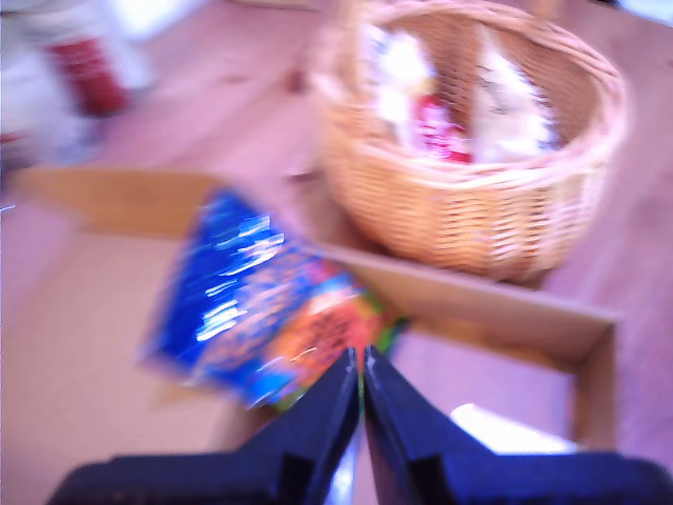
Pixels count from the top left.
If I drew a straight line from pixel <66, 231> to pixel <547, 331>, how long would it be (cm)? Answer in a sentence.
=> The distance of pixel <66, 231> from pixel <547, 331> is about 35.7 cm.
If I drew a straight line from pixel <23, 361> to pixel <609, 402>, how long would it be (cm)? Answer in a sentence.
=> The distance of pixel <23, 361> from pixel <609, 402> is about 35.8 cm.
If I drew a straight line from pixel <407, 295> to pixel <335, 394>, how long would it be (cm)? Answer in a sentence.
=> The distance of pixel <407, 295> from pixel <335, 394> is about 21.3 cm.
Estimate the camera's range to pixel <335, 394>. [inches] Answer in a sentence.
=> The range from the camera to pixel <335, 394> is 4.0 in.
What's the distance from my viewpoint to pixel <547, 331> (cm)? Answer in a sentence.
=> The range from the camera to pixel <547, 331> is 29.4 cm.
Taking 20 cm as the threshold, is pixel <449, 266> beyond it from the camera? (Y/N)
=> Y
